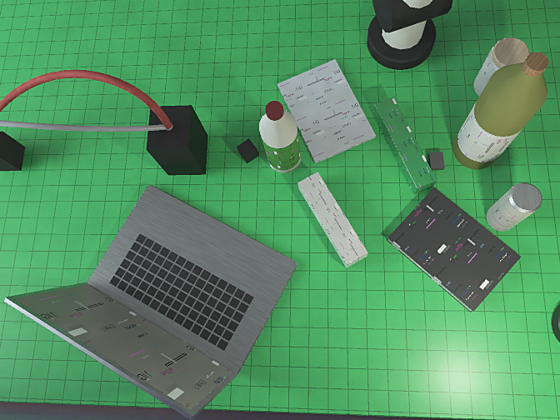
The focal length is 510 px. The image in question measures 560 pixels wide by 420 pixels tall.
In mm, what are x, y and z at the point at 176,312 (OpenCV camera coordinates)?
(-196, 194, 964)

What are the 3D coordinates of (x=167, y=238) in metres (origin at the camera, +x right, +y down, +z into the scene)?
(-0.221, 0.057, 1.007)

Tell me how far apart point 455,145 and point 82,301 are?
0.755 metres

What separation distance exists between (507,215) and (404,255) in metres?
0.194

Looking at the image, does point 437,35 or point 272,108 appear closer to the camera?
point 272,108

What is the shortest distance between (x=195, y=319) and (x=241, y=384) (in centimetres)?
14.5

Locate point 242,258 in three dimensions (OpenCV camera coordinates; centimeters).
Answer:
(-7.1, 9.4, 98.3)

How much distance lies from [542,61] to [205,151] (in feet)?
2.038

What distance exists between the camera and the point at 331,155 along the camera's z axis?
1.037 meters

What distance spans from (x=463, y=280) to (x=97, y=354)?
24.85 inches

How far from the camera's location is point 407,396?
35.46 inches

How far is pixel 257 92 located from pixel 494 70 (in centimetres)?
46.7

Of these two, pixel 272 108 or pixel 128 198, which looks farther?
pixel 128 198

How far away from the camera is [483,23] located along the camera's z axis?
1.091 m

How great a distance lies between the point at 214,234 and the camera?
1.001m

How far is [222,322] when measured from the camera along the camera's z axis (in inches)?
37.46

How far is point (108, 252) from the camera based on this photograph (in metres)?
1.010

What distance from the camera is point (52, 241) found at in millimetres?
1040

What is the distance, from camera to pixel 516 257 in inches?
36.65

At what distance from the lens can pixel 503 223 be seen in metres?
0.919
